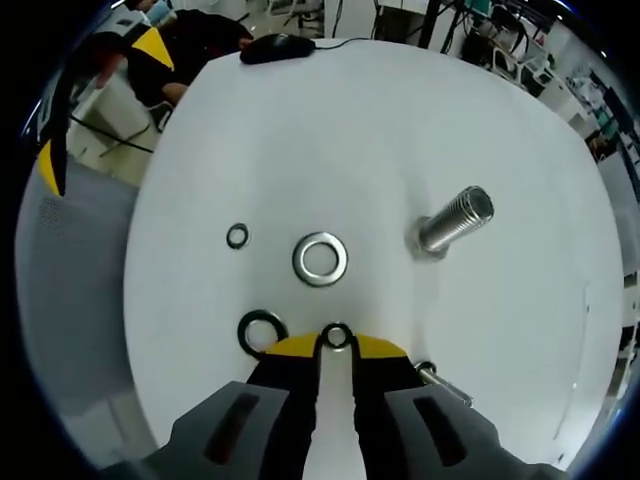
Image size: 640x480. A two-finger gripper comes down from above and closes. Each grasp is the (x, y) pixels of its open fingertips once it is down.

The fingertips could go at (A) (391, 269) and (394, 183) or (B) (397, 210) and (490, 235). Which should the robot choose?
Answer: B

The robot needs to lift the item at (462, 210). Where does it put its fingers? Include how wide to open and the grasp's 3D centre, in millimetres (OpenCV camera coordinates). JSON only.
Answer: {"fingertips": [[430, 194], [467, 257]], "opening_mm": 41, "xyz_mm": [67, -10, 103]}

